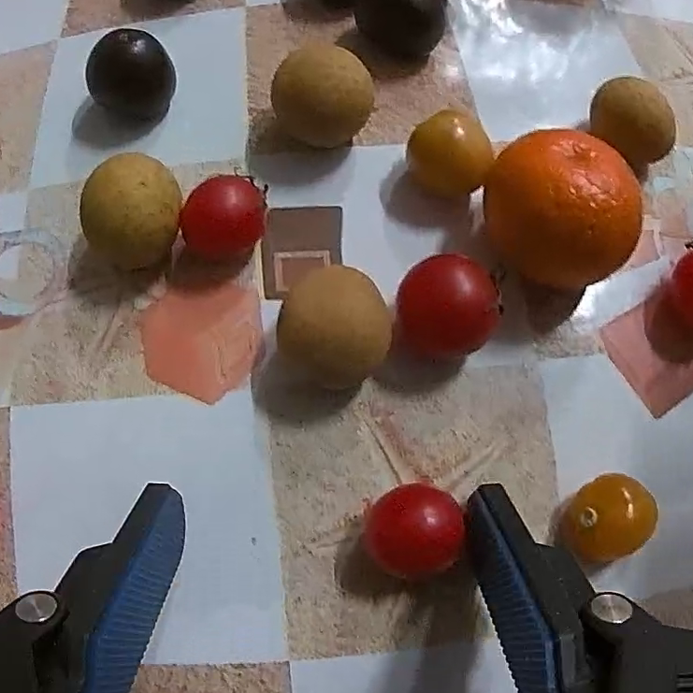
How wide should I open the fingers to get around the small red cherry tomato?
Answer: 0.021 m
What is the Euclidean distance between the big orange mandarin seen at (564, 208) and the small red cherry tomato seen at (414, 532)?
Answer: 0.073 m
